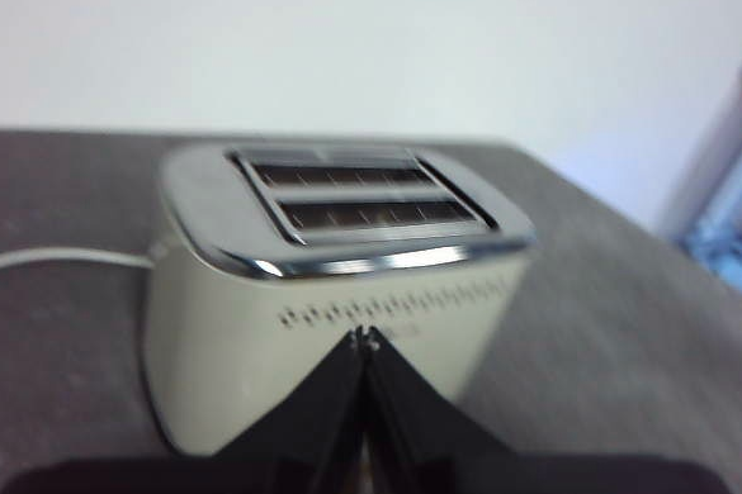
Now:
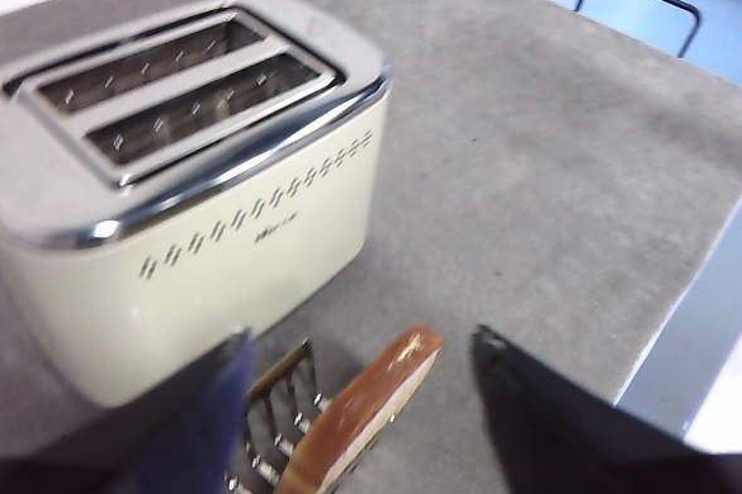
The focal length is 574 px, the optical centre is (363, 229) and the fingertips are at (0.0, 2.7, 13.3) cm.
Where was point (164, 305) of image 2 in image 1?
[282, 357]
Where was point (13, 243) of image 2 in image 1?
[194, 256]
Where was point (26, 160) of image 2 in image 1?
[228, 203]
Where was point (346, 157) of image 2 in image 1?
[476, 298]
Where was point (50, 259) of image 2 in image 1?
[218, 276]
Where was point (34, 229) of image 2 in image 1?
[218, 249]
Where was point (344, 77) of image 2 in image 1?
[495, 229]
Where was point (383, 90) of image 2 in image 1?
[526, 252]
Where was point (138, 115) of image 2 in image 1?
[318, 205]
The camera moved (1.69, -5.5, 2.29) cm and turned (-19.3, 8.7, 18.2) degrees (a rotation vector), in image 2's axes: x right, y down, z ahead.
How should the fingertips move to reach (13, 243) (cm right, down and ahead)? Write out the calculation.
Match in image 1: (194, 256)
Lens distortion: small
Corrected for the turn = (194, 256) rotated by (19.3, -8.7, -18.2) degrees = (76, 129)
Disparity in y = 129 - 243 = -114 px
Pixels from centre = 129 - 229 = -100 px
Depth = (focal length * move down - pixels from centre * move ahead) / disparity = (574 * (-5.5) - (-100) * 2.29) / (-114) = (-3157 - (-229)) / (-114) = -2928 / (-114) = 25.7 cm
Right of the camera ~ -15.5 cm
Down from the camera ~ 0.6 cm
Offset = (right, down, depth) - fingertips = (-15.5, 0.6, 25.7) - (0.0, 2.7, 13.3) = (-15.5, -2.1, 12.4) cm
Between the fingers? no
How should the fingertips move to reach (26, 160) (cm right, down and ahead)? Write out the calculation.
Match in image 1: (228, 203)
Lens distortion: small
Corrected for the turn = (228, 203) rotated by (19.3, -8.7, -18.2) degrees = (86, 60)
Disparity in y = 60 - 160 = -100 px
Pixels from centre = 60 - 229 = -169 px
Depth = (focal length * move down - pixels from centre * move ahead) / disparity = (574 * (-5.5) - (-169) * 2.29) / (-100) = (-3157 - (-387.01)) / (-100) = -2769.99 / (-100) = 27.7 cm
Right of the camera ~ -16.1 cm
Down from the camera ~ -3.3 cm
Offset = (right, down, depth) - fingertips = (-16.1, -3.3, 27.7) - (0.0, 2.7, 13.3) = (-16.1, -6.0, 14.4) cm
Between the fingers? no
